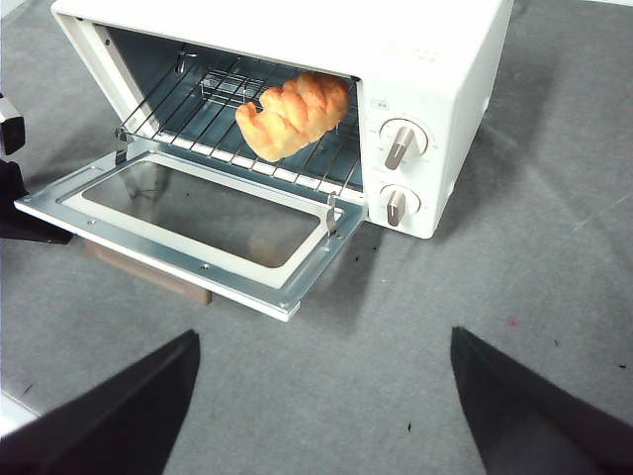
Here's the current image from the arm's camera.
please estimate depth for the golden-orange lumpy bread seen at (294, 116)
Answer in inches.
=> 15.0 in
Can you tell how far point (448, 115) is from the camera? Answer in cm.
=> 29.7 cm
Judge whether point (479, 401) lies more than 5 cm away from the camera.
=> yes
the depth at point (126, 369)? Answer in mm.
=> 97 mm
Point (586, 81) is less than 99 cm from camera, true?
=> yes
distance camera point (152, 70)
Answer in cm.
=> 49.5 cm
